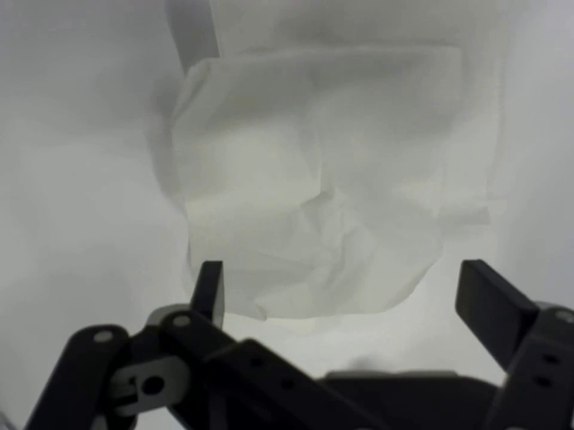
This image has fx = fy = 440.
Which one is less deep in the scene, the spot at x=84, y=283 or the spot at x=15, y=61?
Answer:
spot at x=15, y=61
Which one is less deep in the scene, the spot at x=7, y=412 or the spot at x=412, y=162?
Answer:
spot at x=412, y=162
Say whether the spot at x=17, y=150 is located less than 37 centimetres from the camera that shot this. True or false?
Answer:
true
Taking depth into account, what's the distance between the spot at x=7, y=412 and the spot at x=84, y=283? (Unit: centimetres)
Answer:
9.8
Give me the direct distance from the spot at x=15, y=61 to the spot at x=29, y=197. (Unit: centimetres)
Answer:
5.9
Depth to the spot at x=29, y=197, please. (Unit: centimetres)
Answer:
19.3
In this image, is the spot at x=97, y=214 over 8 centimetres away from the camera? True or false?
Answer:
true
